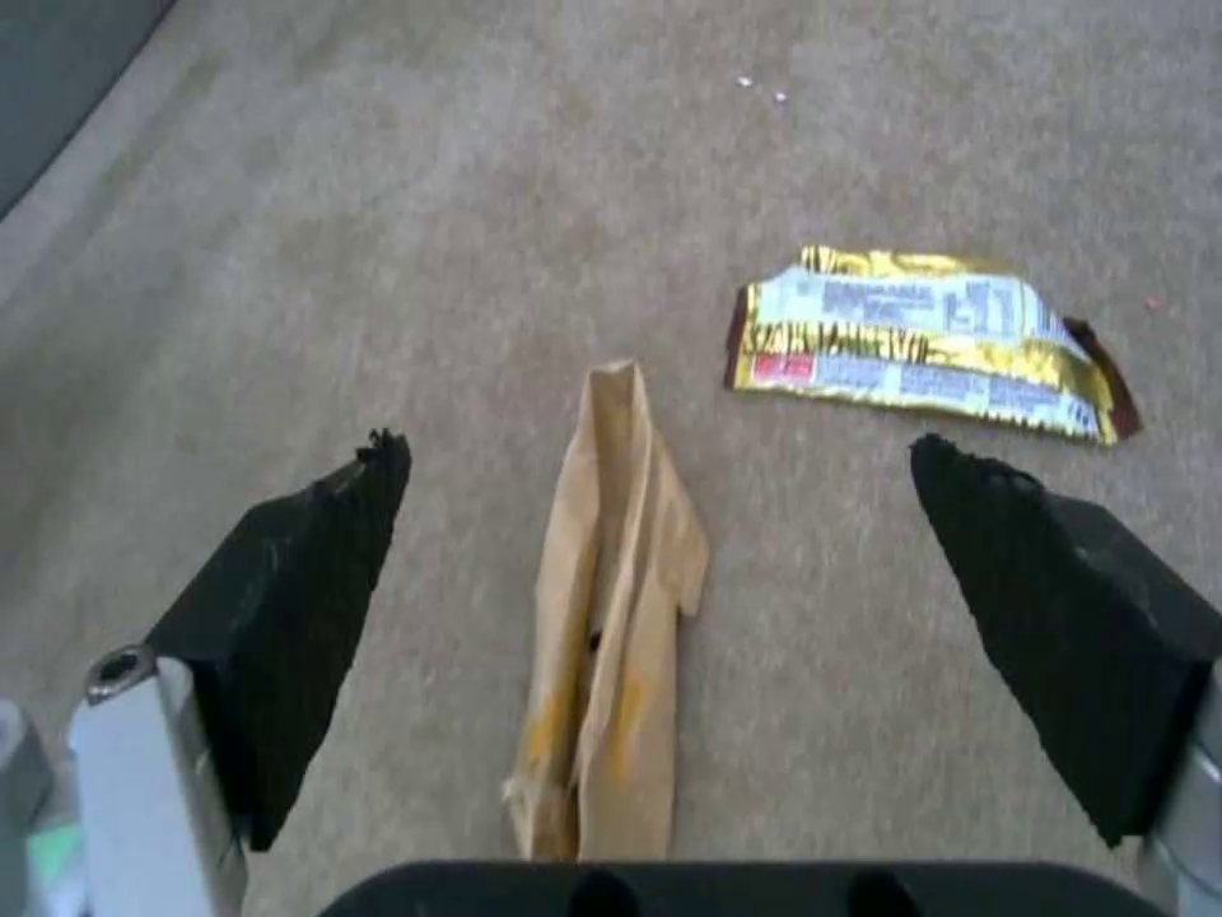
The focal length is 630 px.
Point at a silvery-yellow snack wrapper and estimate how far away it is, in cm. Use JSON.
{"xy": [889, 329], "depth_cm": 33.7}
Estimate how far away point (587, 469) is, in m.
0.304
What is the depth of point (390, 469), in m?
0.116
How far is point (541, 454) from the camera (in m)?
0.373
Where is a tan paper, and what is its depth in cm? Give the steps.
Pixel: (625, 545)
Edge pixels: (537, 604), (677, 624)
Size in the image = √((677 − 537)² + (624 − 604)²) = 141 px
Physical size ≈ 6.8 cm
Distance from the camera = focal length × physical size / size in the image = 630 × 6.8 / 141 = 30.4 cm
